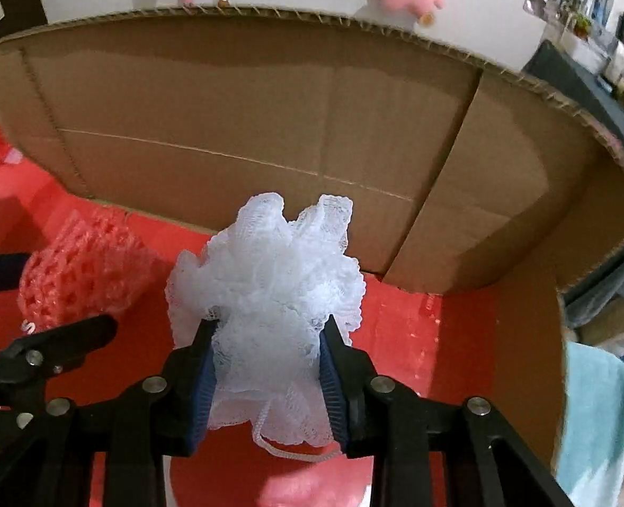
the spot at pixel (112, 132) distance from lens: 5.5 in
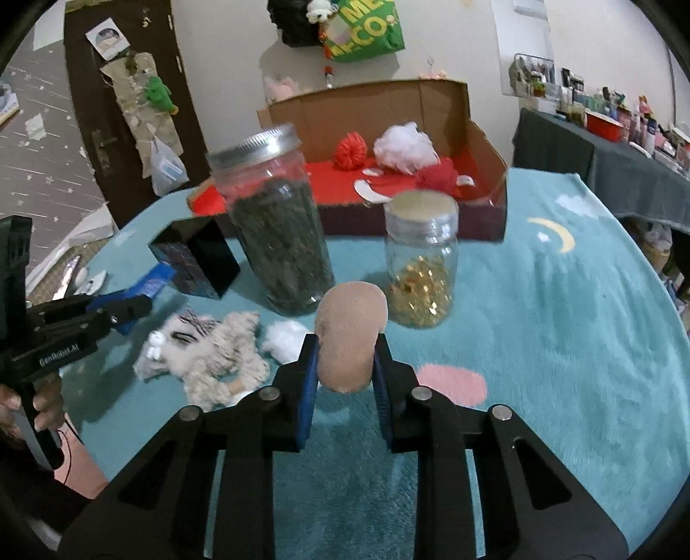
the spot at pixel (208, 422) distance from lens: 2.5 in
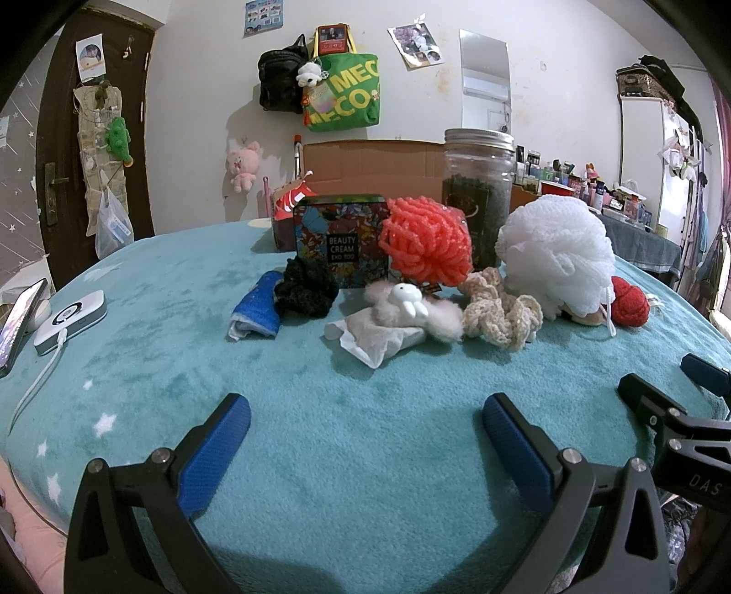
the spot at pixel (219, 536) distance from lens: 2.3 in
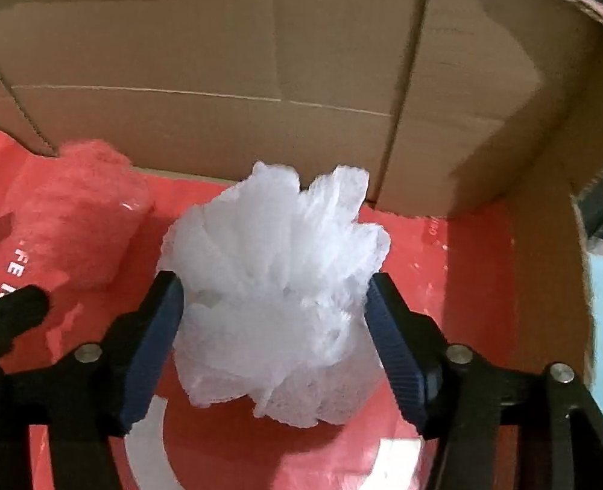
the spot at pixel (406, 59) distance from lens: 4.3 in
